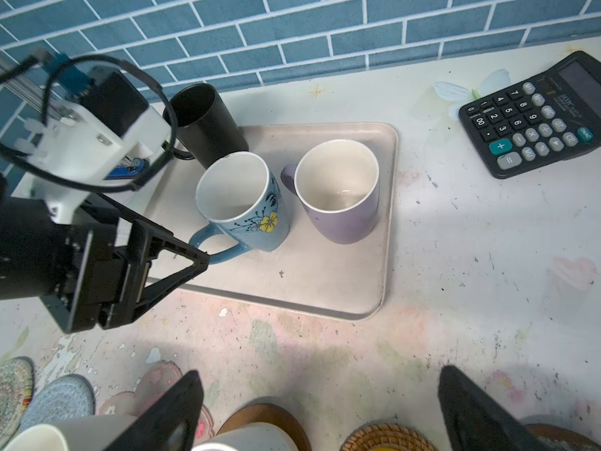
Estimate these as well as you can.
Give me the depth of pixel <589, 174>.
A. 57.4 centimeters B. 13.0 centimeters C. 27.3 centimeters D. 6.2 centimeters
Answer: C
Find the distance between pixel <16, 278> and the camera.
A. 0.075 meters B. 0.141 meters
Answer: B
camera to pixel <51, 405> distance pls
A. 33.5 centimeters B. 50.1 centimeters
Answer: A
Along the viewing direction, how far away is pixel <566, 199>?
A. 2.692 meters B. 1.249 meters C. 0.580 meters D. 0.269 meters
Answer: D
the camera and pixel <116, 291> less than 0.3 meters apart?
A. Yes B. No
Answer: A
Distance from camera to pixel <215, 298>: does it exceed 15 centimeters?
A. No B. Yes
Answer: B
